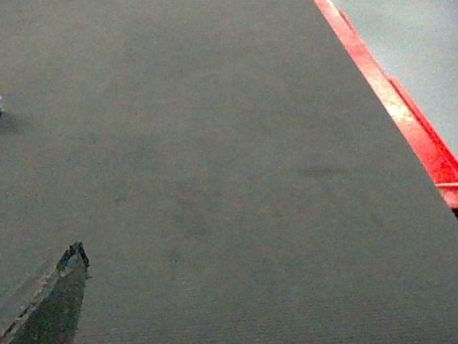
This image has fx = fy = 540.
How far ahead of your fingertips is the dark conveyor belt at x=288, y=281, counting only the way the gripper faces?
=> Roughly 20.7cm.
